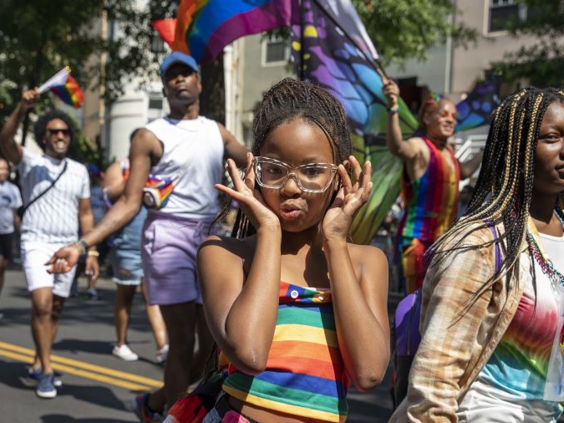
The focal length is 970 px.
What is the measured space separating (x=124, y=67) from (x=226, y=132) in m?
13.7

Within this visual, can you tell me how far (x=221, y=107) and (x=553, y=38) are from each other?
6532 mm

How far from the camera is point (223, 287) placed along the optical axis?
247 centimetres

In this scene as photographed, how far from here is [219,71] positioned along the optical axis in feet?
45.6

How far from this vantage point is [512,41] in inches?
995

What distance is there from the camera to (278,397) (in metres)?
2.41

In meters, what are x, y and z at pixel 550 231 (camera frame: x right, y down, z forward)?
(0.81, 0.06, 3.01)

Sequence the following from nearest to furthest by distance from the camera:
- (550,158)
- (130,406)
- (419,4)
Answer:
1. (550,158)
2. (130,406)
3. (419,4)

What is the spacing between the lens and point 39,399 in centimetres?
731

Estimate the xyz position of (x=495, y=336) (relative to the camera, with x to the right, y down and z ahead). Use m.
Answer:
(0.58, 0.34, 2.70)

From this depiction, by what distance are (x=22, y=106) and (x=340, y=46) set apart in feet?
7.34

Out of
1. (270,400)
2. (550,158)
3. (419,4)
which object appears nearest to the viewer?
(270,400)

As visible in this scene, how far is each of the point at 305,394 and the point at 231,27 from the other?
3.99 meters

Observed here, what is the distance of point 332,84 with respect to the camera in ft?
20.5

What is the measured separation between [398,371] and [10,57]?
21632 millimetres

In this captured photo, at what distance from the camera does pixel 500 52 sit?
2562 centimetres

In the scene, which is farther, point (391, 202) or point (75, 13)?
point (75, 13)

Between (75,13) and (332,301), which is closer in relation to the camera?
(332,301)

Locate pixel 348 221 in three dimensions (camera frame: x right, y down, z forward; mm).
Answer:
(165, 26, 2451)

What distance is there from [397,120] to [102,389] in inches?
127

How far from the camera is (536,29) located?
17.0 metres

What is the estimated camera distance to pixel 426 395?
257cm

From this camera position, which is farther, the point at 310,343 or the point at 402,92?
the point at 402,92
